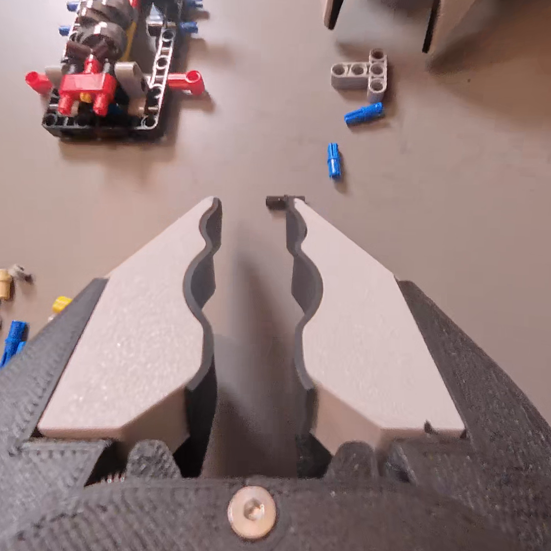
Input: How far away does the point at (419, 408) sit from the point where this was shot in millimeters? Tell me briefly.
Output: Around 71 mm.
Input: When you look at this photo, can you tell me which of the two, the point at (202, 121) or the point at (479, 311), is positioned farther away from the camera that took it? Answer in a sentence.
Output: The farther one is the point at (202, 121).
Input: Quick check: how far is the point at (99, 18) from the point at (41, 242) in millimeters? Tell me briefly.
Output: Around 100 mm, point to point.
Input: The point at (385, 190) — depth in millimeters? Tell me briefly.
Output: Roughly 163 mm.
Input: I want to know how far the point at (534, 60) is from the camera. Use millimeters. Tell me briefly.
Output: About 169 mm from the camera.
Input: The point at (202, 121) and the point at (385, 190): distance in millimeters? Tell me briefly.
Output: About 88 mm apart.
